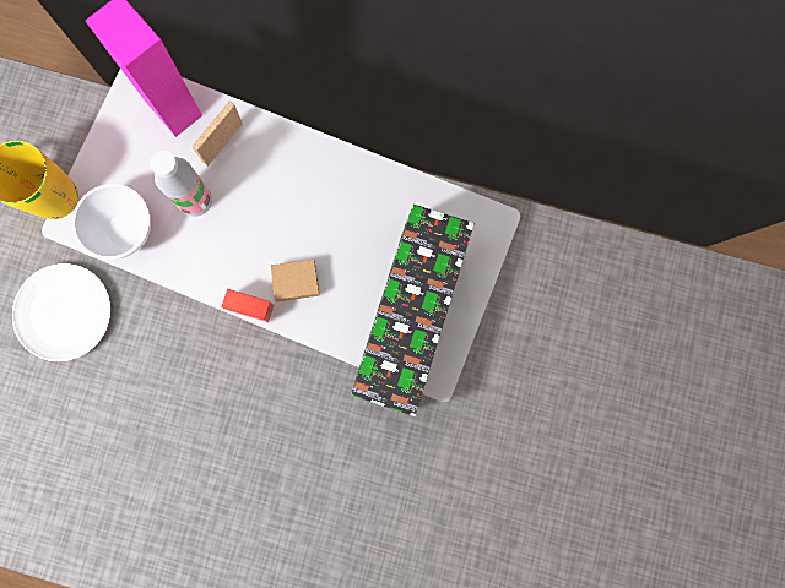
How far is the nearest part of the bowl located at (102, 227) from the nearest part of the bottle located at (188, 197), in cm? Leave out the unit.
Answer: 3.2
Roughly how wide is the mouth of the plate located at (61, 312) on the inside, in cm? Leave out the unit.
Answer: 13.4
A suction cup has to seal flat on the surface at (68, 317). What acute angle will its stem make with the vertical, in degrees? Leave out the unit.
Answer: 0
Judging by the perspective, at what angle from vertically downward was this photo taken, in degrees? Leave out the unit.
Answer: 9
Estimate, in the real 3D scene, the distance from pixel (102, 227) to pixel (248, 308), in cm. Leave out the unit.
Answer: 25.1
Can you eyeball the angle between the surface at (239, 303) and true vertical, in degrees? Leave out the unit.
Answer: 90
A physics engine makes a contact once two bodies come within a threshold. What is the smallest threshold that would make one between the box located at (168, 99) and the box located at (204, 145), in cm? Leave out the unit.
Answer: 4.6
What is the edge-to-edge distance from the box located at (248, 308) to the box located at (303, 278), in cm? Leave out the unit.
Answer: 0.6
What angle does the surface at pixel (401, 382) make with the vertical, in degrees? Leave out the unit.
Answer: 90
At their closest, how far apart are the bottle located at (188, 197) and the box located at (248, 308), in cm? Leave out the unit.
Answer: 12.4
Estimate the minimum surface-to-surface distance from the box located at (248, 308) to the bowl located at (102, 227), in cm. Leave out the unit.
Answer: 13.1
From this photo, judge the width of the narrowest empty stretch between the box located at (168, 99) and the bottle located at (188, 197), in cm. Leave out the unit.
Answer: 7.6
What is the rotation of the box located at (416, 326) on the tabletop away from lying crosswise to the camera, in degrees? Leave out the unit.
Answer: 73
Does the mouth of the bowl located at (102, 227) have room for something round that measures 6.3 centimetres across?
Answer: Yes
